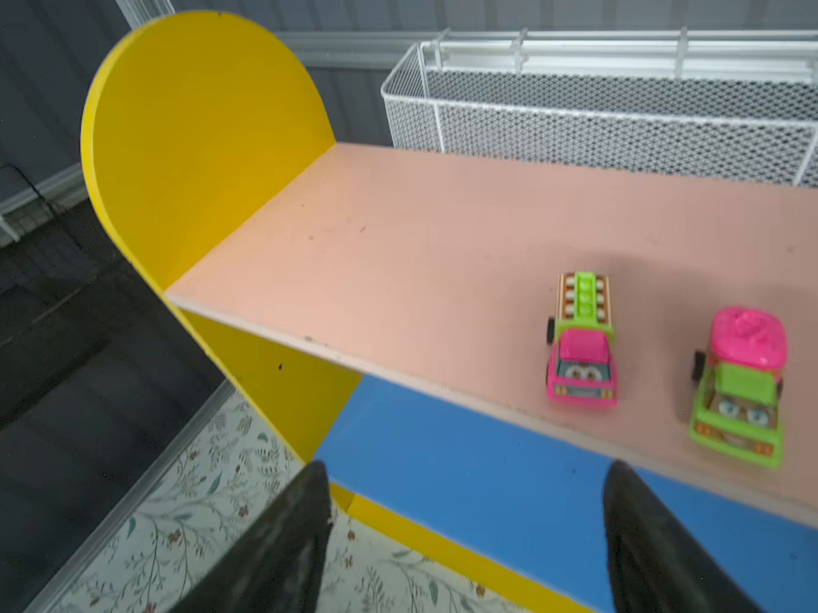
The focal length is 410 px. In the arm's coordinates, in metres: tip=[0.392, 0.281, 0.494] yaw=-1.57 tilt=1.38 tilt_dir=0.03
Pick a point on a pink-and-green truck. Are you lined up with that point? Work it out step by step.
Pink-and-green truck: at (580, 360)
Where the gripper would land if lowered straight down: (490, 589)
Gap right in the image ≈ 0.044 m
Gap up in the image ≈ 0.063 m
Image right, in the arm's axes = (cos(yaw), sin(yaw)) = (cos(-1.57), sin(-1.57)) = (0.001, -1.000)
Image up, in the arm's axes = (-sin(yaw), cos(yaw)) = (1.000, 0.001)
Move = gap right × image right + gap up × image up = 0.044 × (0.001, -1.000) + 0.063 × (1.000, 0.001) = (0.063, -0.044) m
Target = tip + move = (0.392, 0.281) + (0.063, -0.044) = (0.455, 0.237) m
Length of the move = √(0.063² + (-0.044)²) = 0.077 m
Lined up (within 0.02 m)? 0.077 ≥ 0.02, so no
